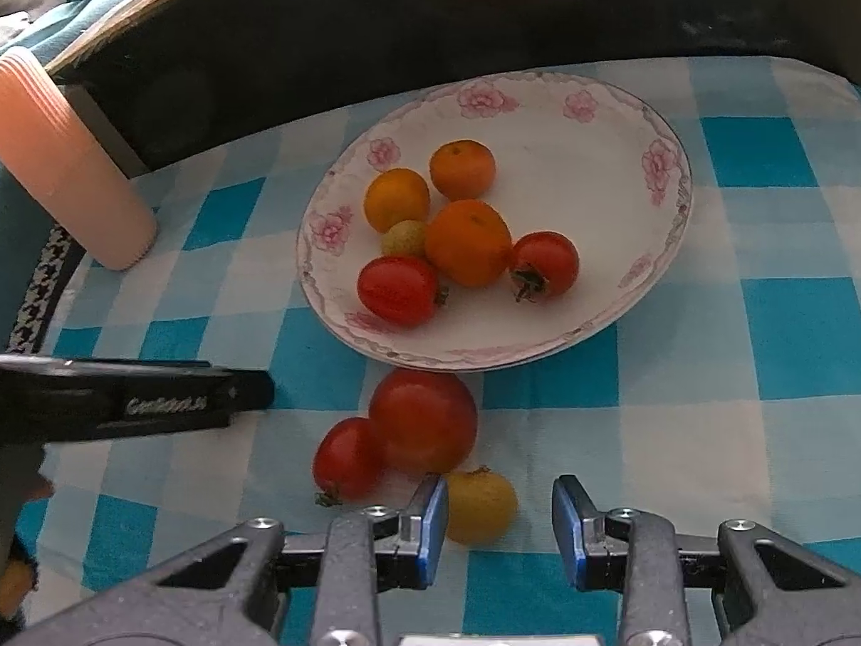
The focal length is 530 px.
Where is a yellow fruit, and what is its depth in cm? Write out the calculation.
Location: (481, 506)
Opposite edges: (482, 466), (483, 545)
Size in pixels = sqrt((483 - 482)^2 + (545 - 466)^2) = 79 px
Real size ≈ 2.9 cm
Depth = focal length * real size / size in pixels = 530 * 2.9 / 79 = 19.5 cm
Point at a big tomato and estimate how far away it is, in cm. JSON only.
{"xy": [424, 420], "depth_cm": 18.4}
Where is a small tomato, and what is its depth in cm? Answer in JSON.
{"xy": [350, 457], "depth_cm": 19.6}
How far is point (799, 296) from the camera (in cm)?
20.3
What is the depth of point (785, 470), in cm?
17.5
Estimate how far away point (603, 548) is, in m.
0.097
